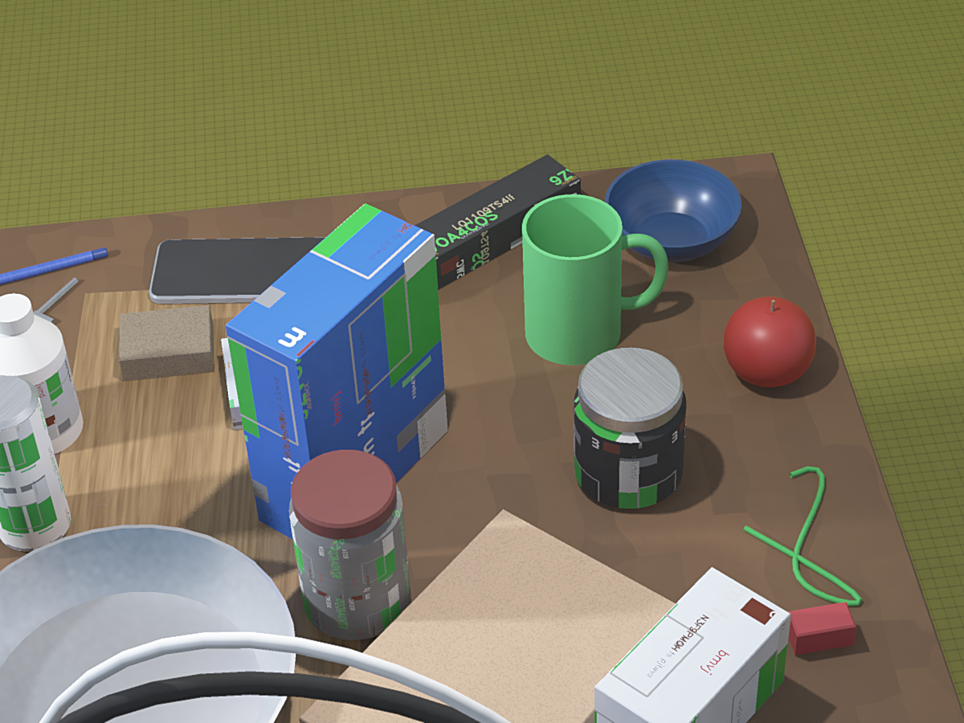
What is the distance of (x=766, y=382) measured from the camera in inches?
60.56

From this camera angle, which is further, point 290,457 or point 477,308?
point 477,308

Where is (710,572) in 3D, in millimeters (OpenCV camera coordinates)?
(150, 139, 1343)

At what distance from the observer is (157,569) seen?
4.698 feet

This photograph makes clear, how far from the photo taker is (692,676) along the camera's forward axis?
1284 millimetres

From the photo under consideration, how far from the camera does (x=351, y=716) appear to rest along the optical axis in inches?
52.30

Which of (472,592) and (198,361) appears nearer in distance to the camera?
(472,592)

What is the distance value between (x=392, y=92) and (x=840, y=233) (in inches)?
28.72

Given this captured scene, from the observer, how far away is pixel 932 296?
9.045ft

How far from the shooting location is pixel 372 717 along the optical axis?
1.33 metres

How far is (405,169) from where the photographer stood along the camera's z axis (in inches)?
117.71

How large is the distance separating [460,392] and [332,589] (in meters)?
0.26

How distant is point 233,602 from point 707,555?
33.5 cm

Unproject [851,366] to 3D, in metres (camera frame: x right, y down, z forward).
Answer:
(0.482, 0.007, 2.667)

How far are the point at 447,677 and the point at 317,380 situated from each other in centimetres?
21.4

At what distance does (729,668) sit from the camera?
1.29 metres

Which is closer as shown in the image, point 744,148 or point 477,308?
point 477,308
